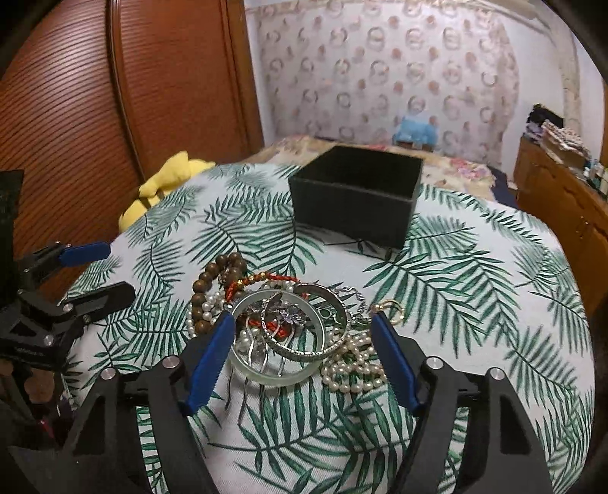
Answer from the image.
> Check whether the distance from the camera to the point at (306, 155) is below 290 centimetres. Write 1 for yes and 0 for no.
1
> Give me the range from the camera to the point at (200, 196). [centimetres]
36.7 centimetres or so.
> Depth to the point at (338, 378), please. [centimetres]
About 14.0 centimetres from the camera.
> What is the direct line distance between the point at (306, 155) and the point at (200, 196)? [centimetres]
Roughly 101.3 centimetres in a straight line.
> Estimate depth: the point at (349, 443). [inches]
The depth is 4.2 inches.
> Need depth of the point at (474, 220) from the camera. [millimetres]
Around 242 millimetres.
